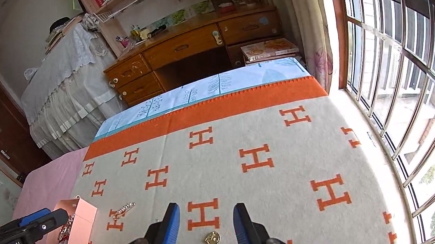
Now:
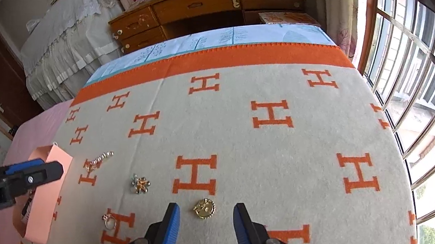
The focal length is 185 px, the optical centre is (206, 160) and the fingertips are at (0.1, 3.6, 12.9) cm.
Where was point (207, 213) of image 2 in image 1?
[215, 241]
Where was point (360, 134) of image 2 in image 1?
[331, 159]
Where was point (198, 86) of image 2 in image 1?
[196, 140]
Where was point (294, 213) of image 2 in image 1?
[279, 233]
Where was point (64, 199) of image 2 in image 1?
out of view
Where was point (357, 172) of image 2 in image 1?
[329, 192]
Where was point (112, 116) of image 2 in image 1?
[127, 171]
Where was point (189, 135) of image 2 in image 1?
[194, 184]
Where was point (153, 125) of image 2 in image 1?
[164, 178]
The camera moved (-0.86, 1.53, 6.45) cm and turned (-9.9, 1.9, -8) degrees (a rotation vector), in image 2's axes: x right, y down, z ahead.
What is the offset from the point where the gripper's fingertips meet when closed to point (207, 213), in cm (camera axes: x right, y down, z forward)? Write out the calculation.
In image 1: (215, 241)
Lens distortion: small
With the camera's turn undone = (215, 241) rotated by (9.9, -1.9, 8) degrees = (200, 205)
Parallax in y = 205 - 213 = -8 px, too small to triangulate
Estimated depth ≈ 16.5 cm
Right of the camera ≈ 0.1 cm
Down from the camera ≈ 4.9 cm
Offset = (right, down, depth) - fingertips = (0.1, 4.9, 16.5) - (0.1, 3.6, 12.9) = (0.0, 1.3, 3.6) cm
Between the fingers? no
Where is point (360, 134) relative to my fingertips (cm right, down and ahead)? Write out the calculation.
In image 1: (331, 159)
Lens distortion: too large to triangulate
Estimated depth ≈ 15.7 cm
Right of the camera ≈ 17.9 cm
Down from the camera ≈ -3.0 cm
Offset = (right, down, depth) - fingertips = (17.9, -3.0, 15.7) - (0.1, 3.6, 12.9) = (17.8, -6.6, 2.8) cm
Between the fingers? no
